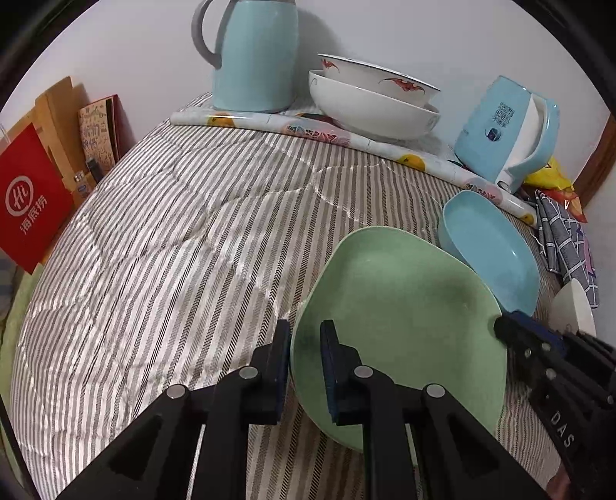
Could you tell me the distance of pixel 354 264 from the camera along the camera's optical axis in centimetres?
15.3

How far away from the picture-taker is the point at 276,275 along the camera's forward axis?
0.527ft

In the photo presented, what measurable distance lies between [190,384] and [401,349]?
132 mm

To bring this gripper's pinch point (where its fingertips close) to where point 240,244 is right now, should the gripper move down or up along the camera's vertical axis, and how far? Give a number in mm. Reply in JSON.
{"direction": "up", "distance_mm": 52}

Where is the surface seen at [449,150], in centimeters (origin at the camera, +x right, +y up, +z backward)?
(26.9, 21.8, -34.0)

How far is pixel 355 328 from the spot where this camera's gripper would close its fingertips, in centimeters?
3.4

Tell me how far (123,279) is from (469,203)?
34.9 centimetres

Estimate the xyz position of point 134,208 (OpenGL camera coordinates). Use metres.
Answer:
(-0.160, 0.056, -0.176)

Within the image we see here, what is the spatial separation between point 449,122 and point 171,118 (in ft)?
1.619

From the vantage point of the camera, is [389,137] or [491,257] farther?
[389,137]

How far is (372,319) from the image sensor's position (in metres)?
0.144

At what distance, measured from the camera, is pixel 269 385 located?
7.4 cm

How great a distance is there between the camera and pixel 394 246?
0.514 ft

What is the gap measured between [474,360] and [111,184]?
0.383 m

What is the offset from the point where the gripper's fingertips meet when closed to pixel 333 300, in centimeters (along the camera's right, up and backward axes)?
(1.8, 1.5, -1.0)

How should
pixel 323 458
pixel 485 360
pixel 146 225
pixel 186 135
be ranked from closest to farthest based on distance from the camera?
pixel 323 458 < pixel 485 360 < pixel 146 225 < pixel 186 135

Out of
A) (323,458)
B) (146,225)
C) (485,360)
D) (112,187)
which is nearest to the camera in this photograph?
(323,458)

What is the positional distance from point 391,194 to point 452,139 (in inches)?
12.50

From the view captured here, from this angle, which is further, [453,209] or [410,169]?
[410,169]

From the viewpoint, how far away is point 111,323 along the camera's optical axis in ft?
0.401

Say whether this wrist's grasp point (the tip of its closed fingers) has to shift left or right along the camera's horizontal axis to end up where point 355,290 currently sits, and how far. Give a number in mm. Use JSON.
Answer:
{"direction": "right", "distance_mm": 33}

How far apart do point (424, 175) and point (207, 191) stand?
25.8 centimetres

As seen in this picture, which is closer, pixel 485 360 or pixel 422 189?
pixel 485 360

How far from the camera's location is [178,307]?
0.137 metres

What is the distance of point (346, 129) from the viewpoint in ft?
0.864

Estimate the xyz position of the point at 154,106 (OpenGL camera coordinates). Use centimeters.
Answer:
(-35.4, 38.1, -37.7)

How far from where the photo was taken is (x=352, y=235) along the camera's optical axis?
14.7 cm
